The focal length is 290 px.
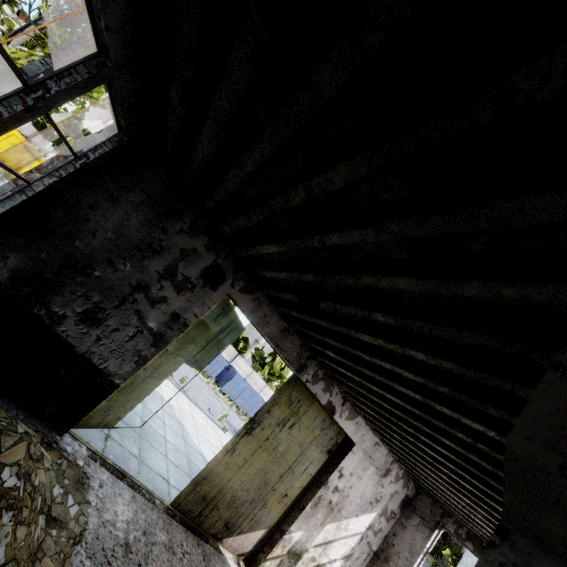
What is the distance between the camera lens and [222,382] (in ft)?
90.1

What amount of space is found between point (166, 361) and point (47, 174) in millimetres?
4112

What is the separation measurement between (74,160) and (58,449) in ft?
15.7

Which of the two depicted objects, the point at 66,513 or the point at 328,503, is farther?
the point at 328,503

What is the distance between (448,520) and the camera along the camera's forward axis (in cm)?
799

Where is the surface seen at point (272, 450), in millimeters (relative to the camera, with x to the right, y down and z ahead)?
(-281, 4176, 7113)

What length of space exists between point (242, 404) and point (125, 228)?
85.0ft

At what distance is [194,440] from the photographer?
36.0 ft

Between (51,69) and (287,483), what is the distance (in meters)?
8.89

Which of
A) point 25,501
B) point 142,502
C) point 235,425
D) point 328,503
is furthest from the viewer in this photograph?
point 235,425

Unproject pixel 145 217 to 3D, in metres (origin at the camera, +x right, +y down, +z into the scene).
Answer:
(-2.60, -1.23, 5.38)

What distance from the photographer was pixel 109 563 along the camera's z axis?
3953 mm

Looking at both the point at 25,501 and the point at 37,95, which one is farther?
the point at 25,501

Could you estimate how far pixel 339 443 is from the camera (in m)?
7.98

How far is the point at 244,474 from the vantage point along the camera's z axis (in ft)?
22.4

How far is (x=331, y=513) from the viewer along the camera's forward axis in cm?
763

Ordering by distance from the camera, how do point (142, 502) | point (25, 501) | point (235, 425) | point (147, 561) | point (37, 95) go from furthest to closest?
point (235, 425) > point (142, 502) > point (147, 561) > point (25, 501) > point (37, 95)

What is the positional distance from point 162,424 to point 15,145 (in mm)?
22458

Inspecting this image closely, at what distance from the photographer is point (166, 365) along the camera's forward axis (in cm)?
652

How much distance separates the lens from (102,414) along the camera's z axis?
587 centimetres

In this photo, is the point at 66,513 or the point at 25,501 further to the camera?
the point at 66,513

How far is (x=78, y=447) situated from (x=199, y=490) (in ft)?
9.09

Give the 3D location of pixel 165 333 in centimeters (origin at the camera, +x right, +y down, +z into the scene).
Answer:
(-234, 100, 564)
